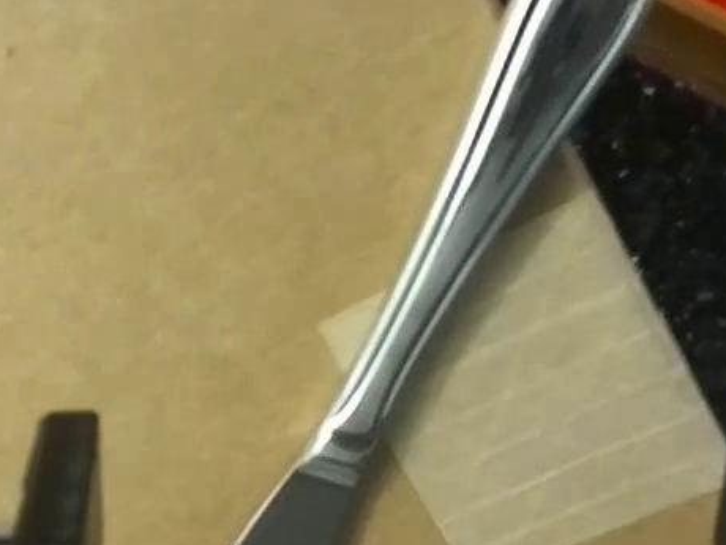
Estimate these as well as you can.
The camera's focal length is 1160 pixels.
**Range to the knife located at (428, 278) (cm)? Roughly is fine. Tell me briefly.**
Approximately 22 cm.

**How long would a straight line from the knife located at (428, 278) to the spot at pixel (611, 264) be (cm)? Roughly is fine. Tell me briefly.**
That's roughly 4 cm.

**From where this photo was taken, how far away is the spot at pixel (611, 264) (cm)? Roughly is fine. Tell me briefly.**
Roughly 23 cm.

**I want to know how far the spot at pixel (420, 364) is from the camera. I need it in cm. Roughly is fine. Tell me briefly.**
Estimated at 23 cm.

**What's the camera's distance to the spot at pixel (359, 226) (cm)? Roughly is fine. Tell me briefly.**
Roughly 22 cm.

